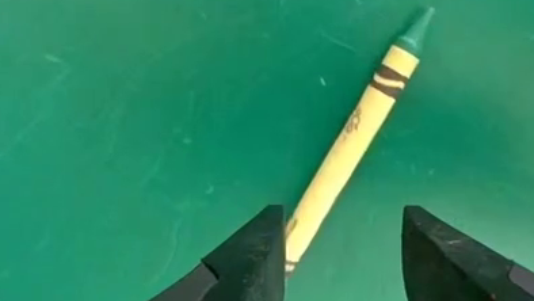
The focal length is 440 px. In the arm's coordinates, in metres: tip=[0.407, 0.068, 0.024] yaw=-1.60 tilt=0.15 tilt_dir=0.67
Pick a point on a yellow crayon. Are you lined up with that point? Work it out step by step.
Yellow crayon: at (399, 65)
Spot straight below the gripper: (352, 199)
Offset right in the image ≈ 0.012 m
Offset up in the image ≈ 0.038 m
Image right, in the arm's axes = (cos(yaw), sin(yaw)) = (cos(-1.60), sin(-1.60)) = (-0.029, -1.000)
Image up, in the arm's axes = (-sin(yaw), cos(yaw)) = (1.000, -0.029)
Move = offset right × image right + offset up × image up = 0.012 × (-0.029, -1.000) + 0.038 × (1.000, -0.029) = (0.038, -0.013) m
Target = tip + move = (0.407, 0.068) + (0.038, -0.013) = (0.445, 0.055) m
Distance to move = √(0.038² + (-0.013)²) = 0.040 m
Lined up (within 0.02 m)? 0.040 ≥ 0.02, so no
